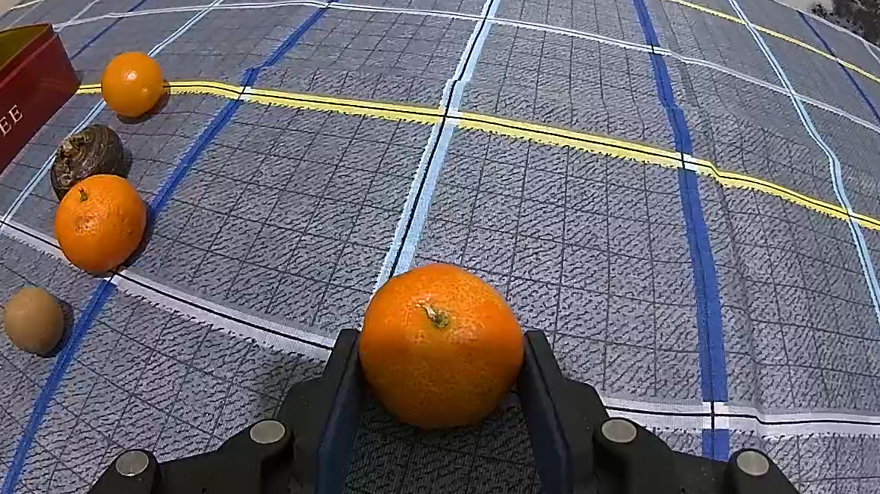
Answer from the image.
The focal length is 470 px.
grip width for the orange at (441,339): 0.038 meters.
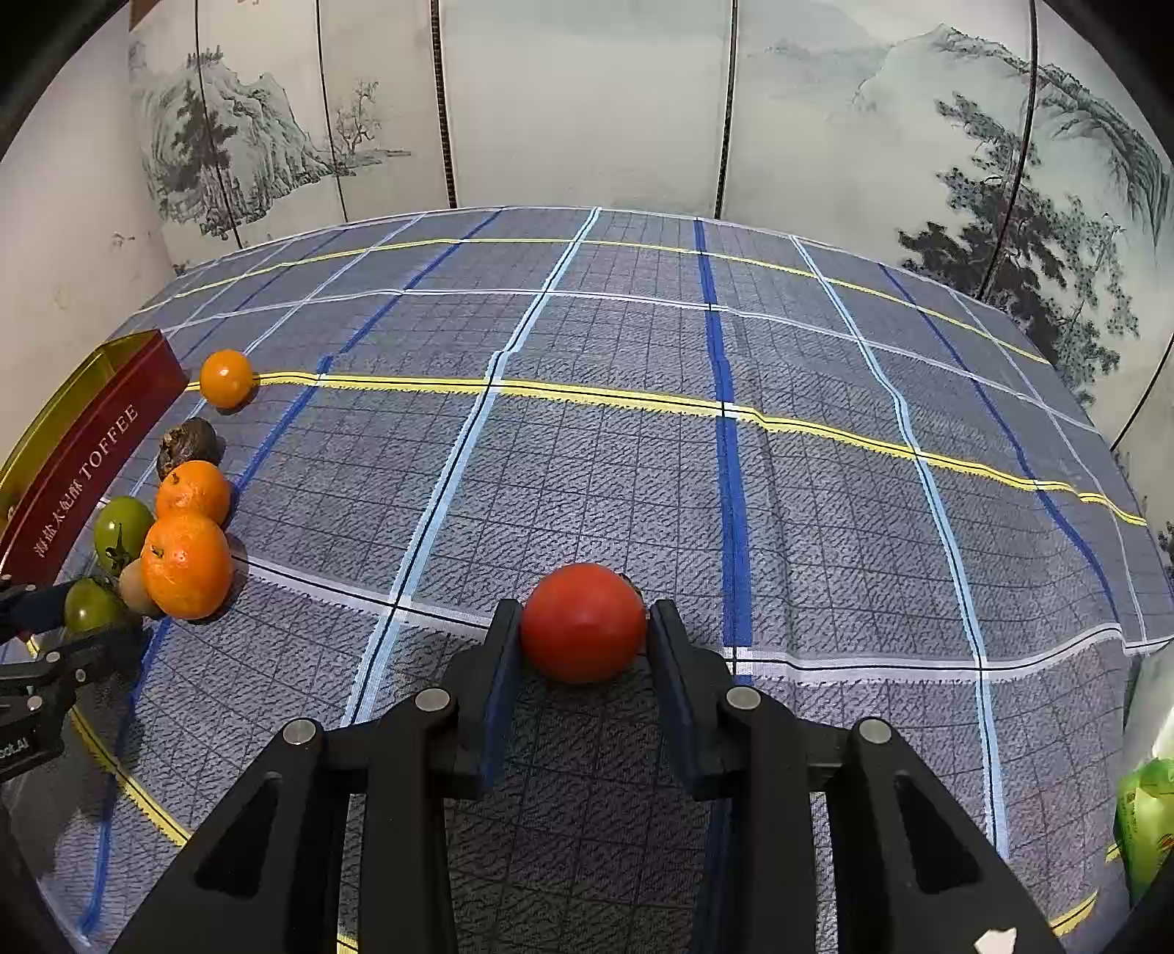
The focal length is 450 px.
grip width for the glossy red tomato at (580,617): 0.030 meters.
